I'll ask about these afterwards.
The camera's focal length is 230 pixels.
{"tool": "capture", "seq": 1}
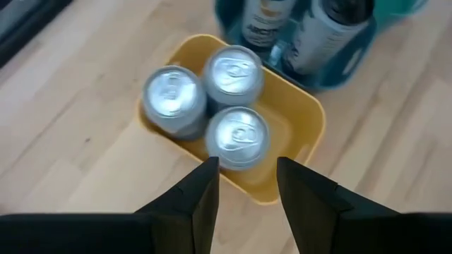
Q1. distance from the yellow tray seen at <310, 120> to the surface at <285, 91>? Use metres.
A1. 0.051 m.

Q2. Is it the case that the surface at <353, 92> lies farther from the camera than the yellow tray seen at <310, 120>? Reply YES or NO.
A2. YES.

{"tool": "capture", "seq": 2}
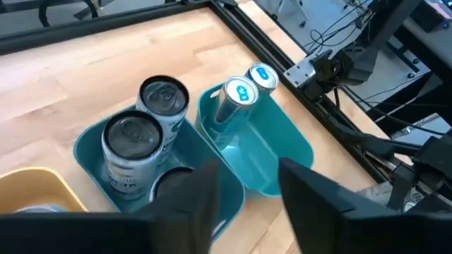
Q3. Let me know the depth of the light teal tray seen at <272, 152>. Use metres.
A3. 0.463 m.

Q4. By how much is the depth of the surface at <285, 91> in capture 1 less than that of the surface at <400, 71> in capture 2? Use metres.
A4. 2.224 m.

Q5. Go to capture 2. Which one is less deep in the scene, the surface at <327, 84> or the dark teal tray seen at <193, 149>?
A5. The dark teal tray seen at <193, 149>.

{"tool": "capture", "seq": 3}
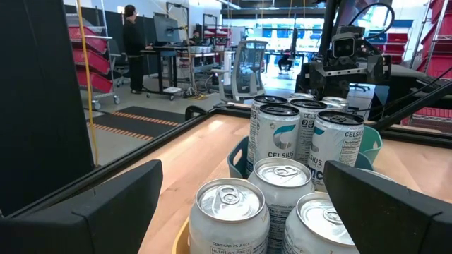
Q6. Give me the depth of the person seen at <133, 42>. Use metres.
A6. 3.922 m.

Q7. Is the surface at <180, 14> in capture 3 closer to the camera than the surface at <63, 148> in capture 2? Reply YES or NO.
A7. NO.

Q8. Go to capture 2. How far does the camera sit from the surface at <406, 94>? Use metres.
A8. 1.143 m.

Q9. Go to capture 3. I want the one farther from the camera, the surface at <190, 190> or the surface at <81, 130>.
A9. The surface at <81, 130>.

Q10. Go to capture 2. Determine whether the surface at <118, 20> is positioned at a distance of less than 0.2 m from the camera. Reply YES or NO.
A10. NO.

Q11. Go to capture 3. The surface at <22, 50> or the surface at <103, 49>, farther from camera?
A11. The surface at <103, 49>.

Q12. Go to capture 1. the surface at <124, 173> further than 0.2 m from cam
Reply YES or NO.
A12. YES.

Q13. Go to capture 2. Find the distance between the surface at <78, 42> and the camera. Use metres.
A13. 0.419 m.

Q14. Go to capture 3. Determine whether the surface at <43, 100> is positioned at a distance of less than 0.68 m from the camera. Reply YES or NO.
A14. NO.

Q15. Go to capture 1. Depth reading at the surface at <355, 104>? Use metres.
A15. 0.366 m.

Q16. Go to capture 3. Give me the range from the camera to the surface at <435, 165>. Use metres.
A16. 0.511 m.

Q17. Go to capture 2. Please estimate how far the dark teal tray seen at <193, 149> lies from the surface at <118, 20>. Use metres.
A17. 0.328 m.

